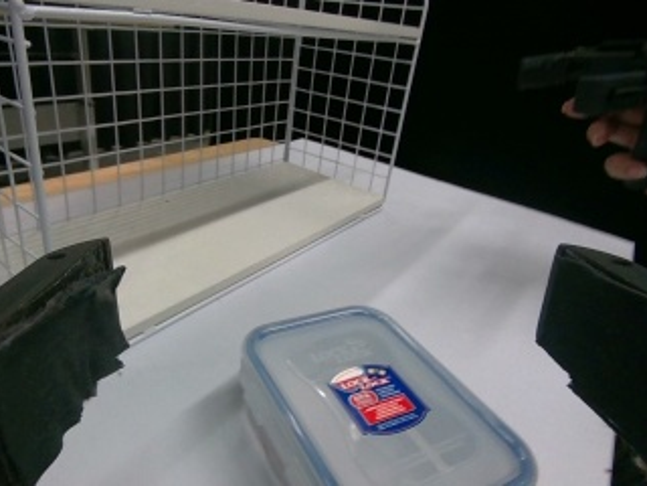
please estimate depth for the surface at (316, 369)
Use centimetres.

20.9 centimetres

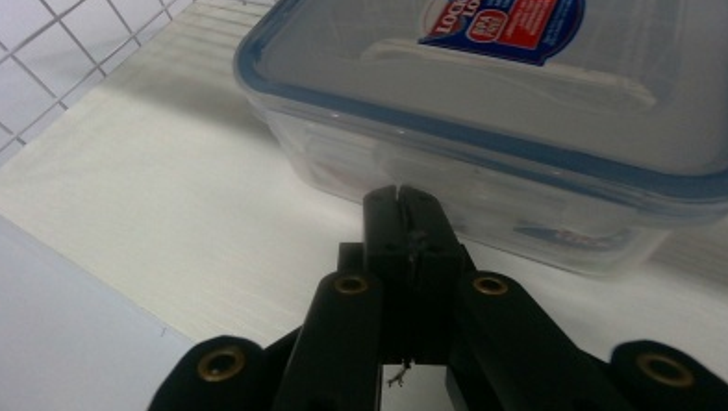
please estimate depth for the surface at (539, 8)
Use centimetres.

10.3 centimetres

